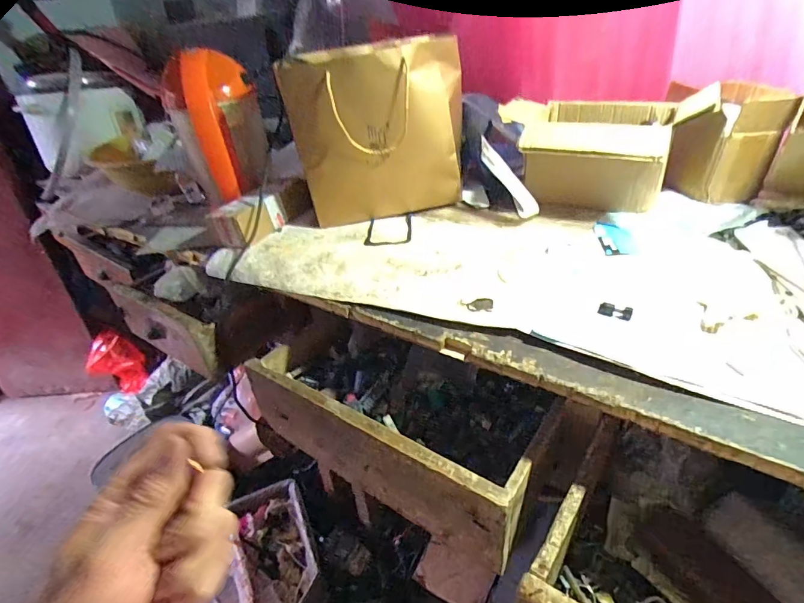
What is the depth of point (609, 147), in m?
0.661
